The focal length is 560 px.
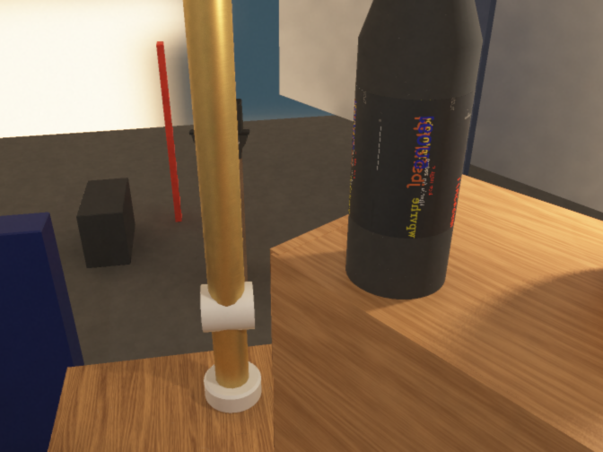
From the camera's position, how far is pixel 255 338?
2.397 m

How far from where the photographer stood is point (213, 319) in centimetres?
76.8

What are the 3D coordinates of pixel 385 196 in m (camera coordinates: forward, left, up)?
(0.296, -0.044, 0.015)

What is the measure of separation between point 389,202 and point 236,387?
62.2 cm

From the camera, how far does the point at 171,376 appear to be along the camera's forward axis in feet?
2.987

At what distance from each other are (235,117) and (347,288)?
0.373 m

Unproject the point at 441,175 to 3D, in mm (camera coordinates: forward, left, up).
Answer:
(290, -71, 26)

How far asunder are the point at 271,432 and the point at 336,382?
506mm

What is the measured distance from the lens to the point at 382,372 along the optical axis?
12.52 inches

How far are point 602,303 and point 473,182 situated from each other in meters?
0.167

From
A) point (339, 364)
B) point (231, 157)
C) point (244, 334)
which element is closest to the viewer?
point (339, 364)

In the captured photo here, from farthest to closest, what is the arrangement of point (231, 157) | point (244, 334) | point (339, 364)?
point (244, 334) → point (231, 157) → point (339, 364)

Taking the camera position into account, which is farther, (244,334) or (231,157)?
(244,334)

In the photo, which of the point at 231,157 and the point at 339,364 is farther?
the point at 231,157

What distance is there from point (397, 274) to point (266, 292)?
7.905 ft

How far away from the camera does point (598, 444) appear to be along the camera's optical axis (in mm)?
237

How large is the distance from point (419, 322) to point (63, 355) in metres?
1.509

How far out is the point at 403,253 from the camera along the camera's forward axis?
0.308m

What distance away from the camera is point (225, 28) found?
1.937ft

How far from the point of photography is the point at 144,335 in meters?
2.398

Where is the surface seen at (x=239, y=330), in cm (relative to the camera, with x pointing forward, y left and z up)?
(79.7, 8.9, -15.0)

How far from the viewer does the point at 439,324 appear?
0.304 m
